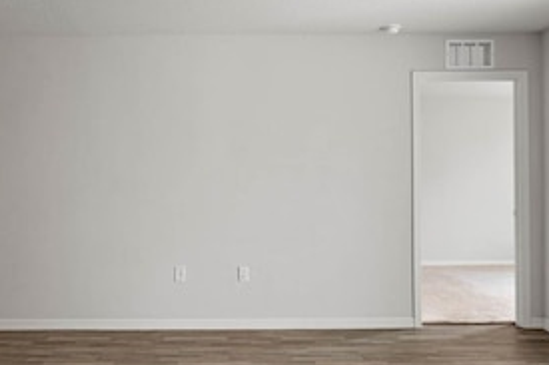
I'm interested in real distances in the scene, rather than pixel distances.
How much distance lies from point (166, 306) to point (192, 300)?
23 centimetres

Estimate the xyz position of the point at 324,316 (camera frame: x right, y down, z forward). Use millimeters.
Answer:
(423, 1159, 6012)

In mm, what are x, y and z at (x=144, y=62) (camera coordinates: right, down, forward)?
(-1138, -1045, 5937)

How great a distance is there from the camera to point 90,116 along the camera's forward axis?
19.4 feet

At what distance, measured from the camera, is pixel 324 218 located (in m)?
6.03

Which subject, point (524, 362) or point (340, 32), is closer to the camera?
point (524, 362)

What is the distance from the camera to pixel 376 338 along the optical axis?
5.58 metres

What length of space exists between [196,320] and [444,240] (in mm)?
6128

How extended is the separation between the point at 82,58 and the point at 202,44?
1054 millimetres

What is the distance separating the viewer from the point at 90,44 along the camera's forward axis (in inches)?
233

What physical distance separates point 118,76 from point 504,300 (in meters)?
4.69

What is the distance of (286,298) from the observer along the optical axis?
6.01 m

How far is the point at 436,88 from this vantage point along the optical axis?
34.9 feet

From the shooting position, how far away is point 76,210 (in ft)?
19.4

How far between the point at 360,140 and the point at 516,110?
4.63ft

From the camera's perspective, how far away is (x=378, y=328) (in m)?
5.97

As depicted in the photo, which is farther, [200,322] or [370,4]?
[200,322]

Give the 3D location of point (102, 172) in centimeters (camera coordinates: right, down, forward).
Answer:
(-150, -9, 593)

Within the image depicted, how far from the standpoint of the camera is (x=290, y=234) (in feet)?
19.8

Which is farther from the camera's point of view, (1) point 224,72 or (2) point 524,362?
(1) point 224,72

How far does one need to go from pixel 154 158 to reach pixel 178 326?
147cm
